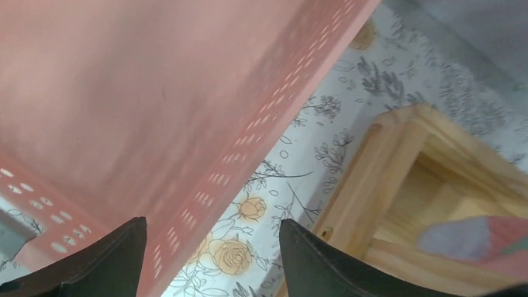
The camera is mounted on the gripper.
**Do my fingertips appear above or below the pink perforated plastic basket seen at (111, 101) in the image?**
below

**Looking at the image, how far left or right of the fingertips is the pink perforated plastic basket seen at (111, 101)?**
left: 3.0 inches

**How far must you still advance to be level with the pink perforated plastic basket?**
4.6 inches

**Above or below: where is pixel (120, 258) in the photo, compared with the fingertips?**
below

